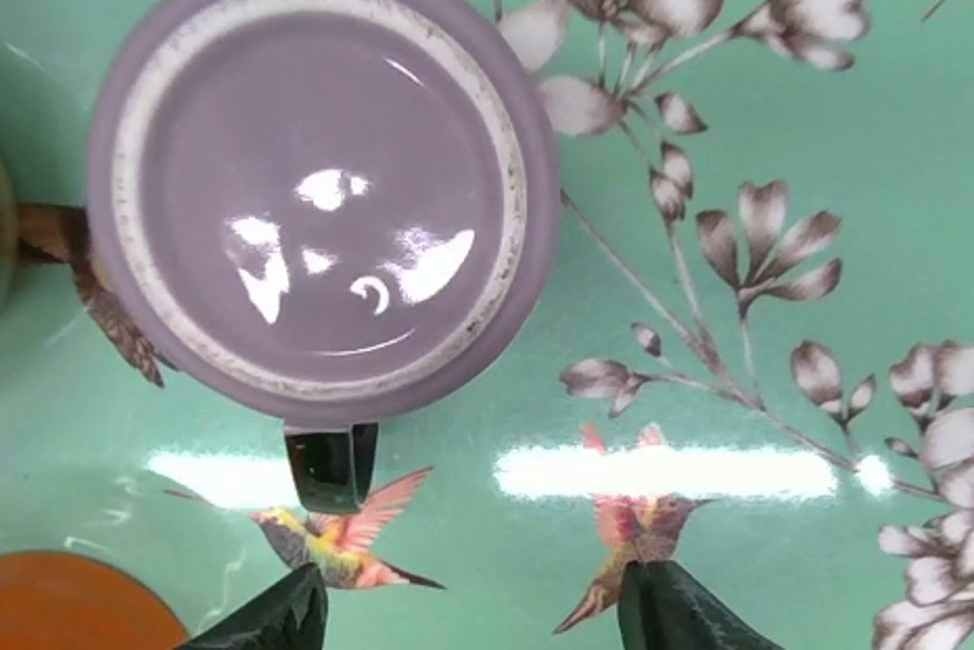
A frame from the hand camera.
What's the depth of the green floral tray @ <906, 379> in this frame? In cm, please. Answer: approximately 26.7 cm
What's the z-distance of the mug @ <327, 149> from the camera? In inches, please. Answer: approximately 5.9 in
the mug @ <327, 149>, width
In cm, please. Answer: approximately 8.1 cm
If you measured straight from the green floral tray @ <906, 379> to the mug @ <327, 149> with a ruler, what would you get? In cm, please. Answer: approximately 18.9 cm
